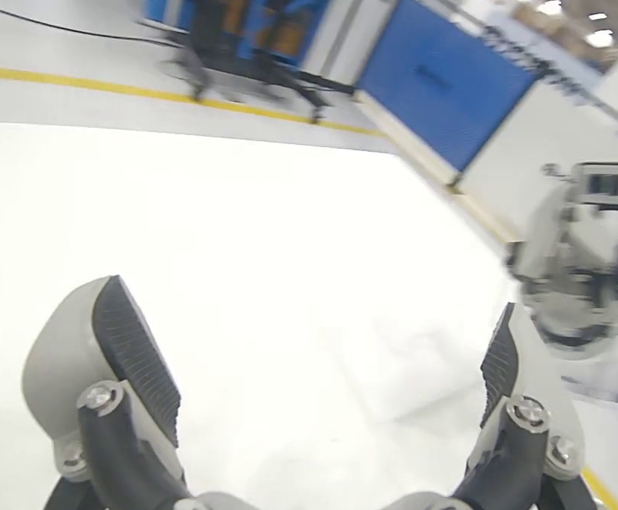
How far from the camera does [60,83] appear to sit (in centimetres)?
175.1

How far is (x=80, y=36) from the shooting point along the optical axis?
7.071 feet

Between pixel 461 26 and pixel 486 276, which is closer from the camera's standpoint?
pixel 486 276

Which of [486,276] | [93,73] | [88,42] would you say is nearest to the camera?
[486,276]

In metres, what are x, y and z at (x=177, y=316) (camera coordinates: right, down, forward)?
(-0.111, 0.052, 0.306)

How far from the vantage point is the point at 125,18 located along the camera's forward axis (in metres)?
2.599

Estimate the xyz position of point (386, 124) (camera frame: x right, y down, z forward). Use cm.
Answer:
(77.3, -129.9, 370.9)

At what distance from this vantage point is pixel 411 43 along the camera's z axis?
3.369 metres

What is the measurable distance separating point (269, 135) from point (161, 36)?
113.9 centimetres

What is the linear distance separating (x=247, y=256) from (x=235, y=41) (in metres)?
2.487

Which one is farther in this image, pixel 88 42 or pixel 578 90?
pixel 578 90

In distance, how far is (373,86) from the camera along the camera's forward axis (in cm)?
370.9

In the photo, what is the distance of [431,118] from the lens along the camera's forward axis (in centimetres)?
339.8

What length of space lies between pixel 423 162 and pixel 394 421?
3515 millimetres

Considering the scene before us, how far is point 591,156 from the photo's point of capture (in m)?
2.582

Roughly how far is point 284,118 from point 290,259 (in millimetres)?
2444

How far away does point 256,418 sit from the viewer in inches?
10.74

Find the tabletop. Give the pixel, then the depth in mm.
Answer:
(85, 193), 355 mm
